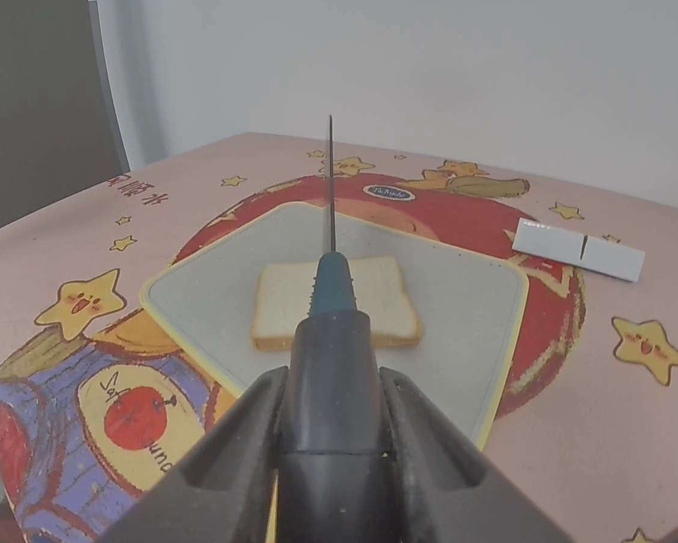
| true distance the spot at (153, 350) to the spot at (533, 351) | 24.0 centimeters |
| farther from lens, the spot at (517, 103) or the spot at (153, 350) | the spot at (517, 103) |
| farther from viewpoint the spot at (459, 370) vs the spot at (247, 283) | the spot at (247, 283) |
